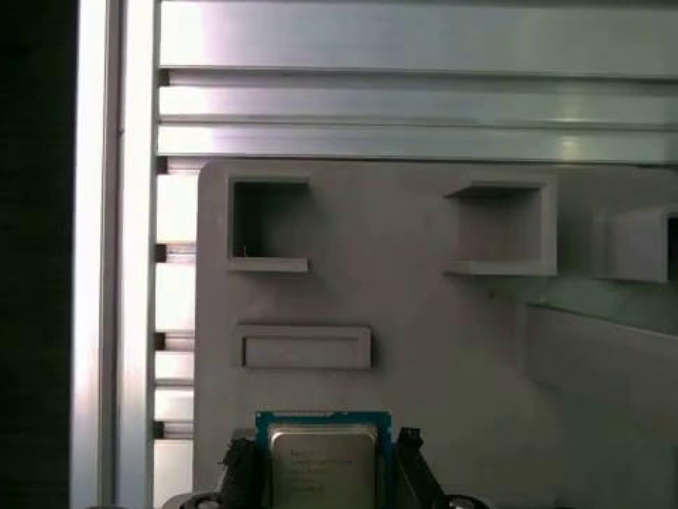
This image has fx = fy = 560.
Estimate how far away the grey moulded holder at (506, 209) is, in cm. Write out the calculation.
True span ≈ 4.0 cm
Edges: (501, 171), (501, 275)
Span in the image = 275 − 171 = 104 px
Depth = focal length × true span / span in the image = 560 × 4.0 / 104 = 21.5 cm
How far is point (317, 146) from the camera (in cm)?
25.6
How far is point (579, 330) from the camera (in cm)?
19.8
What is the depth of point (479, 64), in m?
0.256
